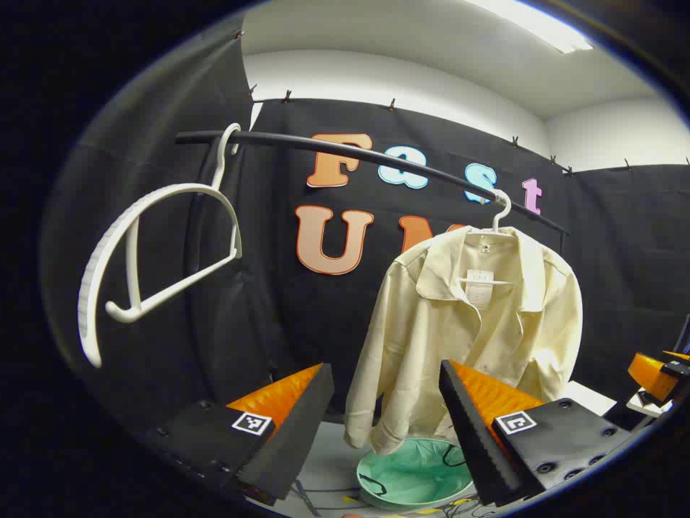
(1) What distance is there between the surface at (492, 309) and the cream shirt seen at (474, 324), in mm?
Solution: 57 millimetres
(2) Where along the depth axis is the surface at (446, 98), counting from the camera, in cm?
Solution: 111.8 centimetres
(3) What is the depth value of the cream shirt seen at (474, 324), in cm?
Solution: 34.0 centimetres
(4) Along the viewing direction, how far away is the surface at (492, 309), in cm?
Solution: 35.5 centimetres
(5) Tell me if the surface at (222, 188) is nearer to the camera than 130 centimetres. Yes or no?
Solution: Yes
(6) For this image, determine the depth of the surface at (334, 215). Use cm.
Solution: 97.5 centimetres
